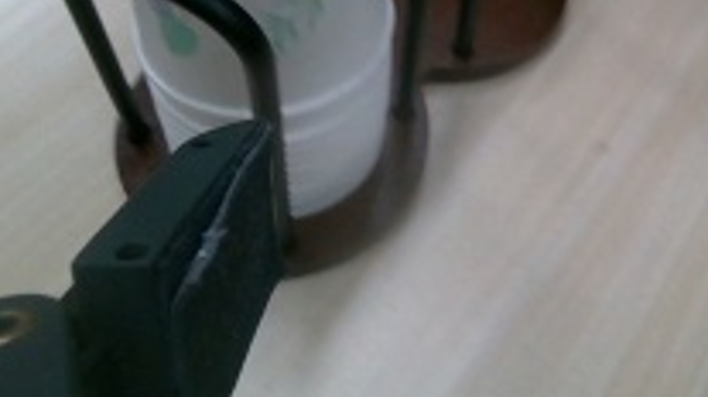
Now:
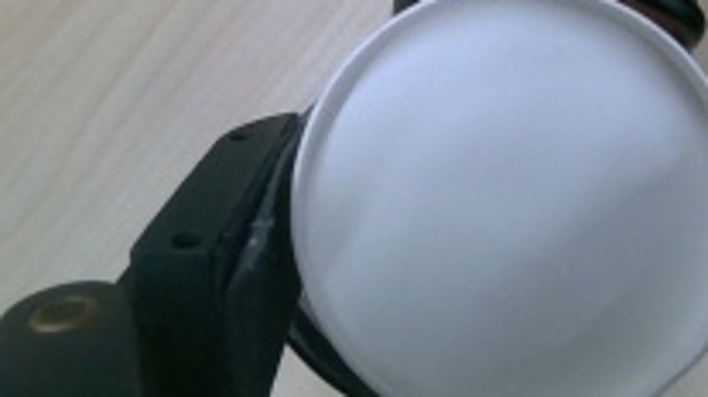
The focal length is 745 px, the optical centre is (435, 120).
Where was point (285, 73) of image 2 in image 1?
hidden
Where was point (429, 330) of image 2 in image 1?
out of view
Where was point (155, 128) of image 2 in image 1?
[29, 58]
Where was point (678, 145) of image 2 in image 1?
moved
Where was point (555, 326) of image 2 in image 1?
out of view
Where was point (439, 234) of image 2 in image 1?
out of view
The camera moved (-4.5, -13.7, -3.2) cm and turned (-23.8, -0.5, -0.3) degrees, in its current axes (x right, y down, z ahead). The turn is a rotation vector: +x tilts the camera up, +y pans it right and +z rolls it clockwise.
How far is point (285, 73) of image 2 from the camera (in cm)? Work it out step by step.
Match in image 1: hidden, so can't triangulate
Estimated depth ~ 28.5 cm
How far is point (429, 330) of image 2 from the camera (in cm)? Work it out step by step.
Match in image 1: out of view, so can't triangulate
Estimated depth ~ 8.4 cm
